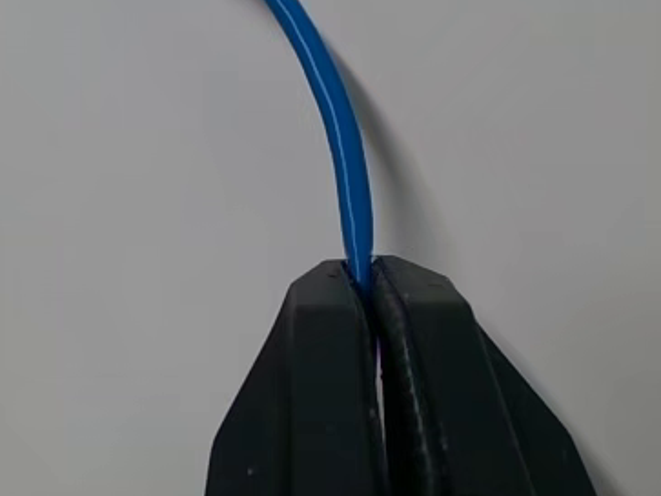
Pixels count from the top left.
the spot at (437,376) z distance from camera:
70 millimetres
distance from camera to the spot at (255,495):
62 millimetres
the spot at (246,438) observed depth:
68 millimetres
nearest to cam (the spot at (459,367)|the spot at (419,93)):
The spot at (459,367)
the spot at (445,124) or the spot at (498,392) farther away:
The spot at (445,124)
